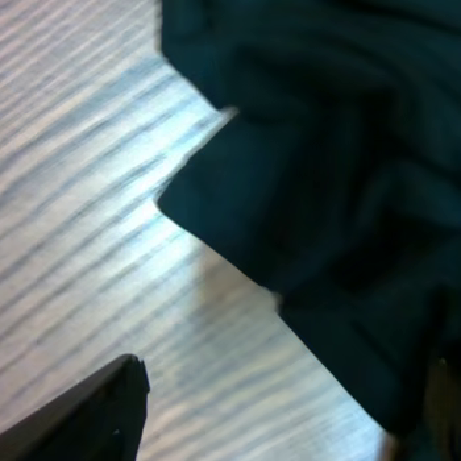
- What translation, sideways and vertical only, points the jaws at the black garment @ (449,182), in inches? A rough figure will do. Spell it out.
- Two inches right / one inch up.
- How far forward must the end effector still travel before its fingertips draw level with the black garment @ (449,182), in inches? A rough figure will do. Spell it out.
- Three inches.
